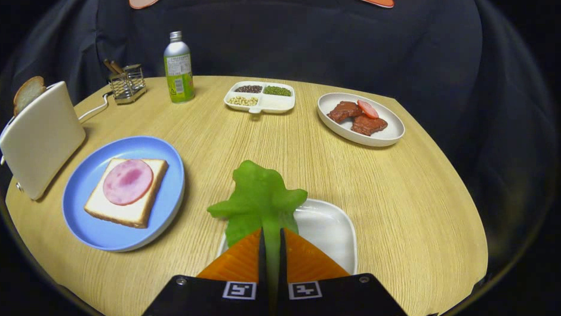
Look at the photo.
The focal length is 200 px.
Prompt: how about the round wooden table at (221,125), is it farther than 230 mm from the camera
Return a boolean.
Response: True

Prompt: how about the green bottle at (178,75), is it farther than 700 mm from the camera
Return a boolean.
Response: False

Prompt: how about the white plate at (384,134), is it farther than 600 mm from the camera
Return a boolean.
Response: False

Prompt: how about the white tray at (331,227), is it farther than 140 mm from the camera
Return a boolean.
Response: True

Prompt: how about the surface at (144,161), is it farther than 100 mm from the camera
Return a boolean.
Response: True

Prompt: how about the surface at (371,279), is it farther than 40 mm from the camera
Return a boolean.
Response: True

